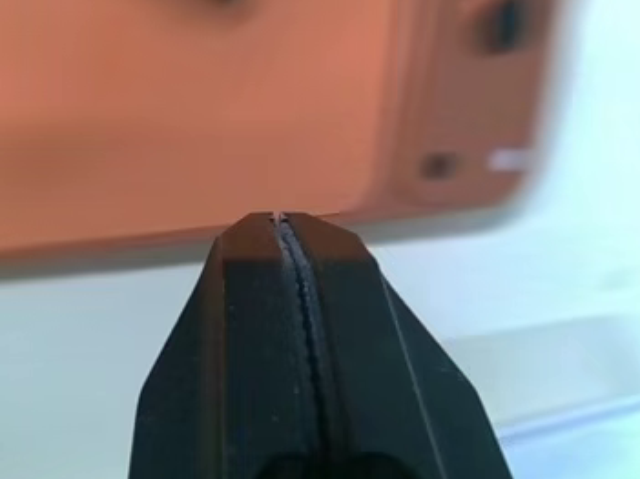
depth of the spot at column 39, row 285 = 160 millimeters
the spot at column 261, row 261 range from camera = 79 millimeters
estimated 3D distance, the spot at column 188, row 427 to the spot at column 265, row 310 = 15 millimeters
